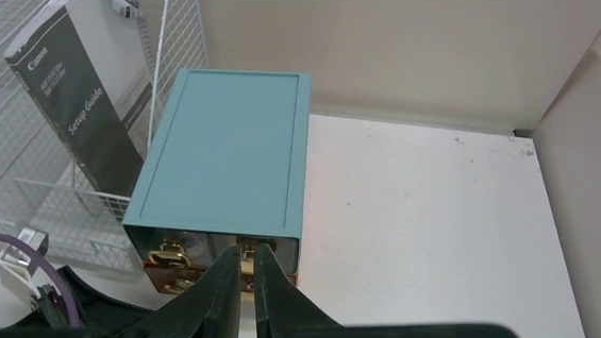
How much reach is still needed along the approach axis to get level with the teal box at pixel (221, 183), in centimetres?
19.2 cm
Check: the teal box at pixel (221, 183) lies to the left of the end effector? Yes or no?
yes
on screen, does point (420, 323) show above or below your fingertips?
below
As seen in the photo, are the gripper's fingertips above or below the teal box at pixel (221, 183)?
below
